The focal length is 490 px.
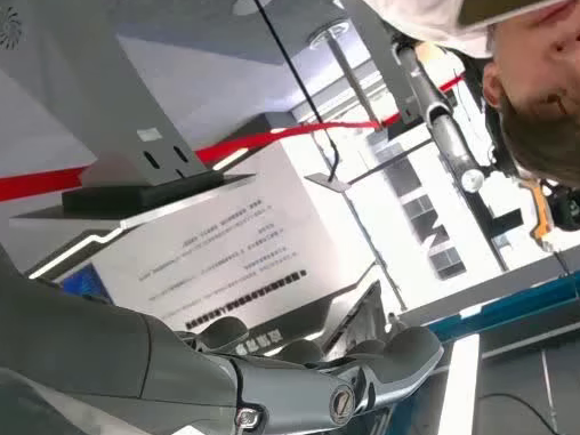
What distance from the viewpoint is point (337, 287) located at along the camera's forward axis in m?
5.83

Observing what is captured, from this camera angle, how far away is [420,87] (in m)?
1.94

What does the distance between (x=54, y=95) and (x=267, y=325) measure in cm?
522.9

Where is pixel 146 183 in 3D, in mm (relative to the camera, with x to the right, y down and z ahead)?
(-288, -69, 992)

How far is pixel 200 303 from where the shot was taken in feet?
20.15

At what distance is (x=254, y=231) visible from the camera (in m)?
5.82

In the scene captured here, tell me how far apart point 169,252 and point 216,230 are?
0.67m

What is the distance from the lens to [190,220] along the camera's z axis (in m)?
5.88

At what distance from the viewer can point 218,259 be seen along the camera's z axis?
5969 mm

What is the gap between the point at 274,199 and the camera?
5673 millimetres

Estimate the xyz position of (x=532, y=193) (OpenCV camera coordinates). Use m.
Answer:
(0.925, -0.091, 1.869)

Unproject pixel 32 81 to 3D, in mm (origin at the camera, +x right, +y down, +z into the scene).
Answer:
(-556, -293, 1064)

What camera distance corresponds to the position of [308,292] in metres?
5.90

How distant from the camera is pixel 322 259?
577.5 centimetres
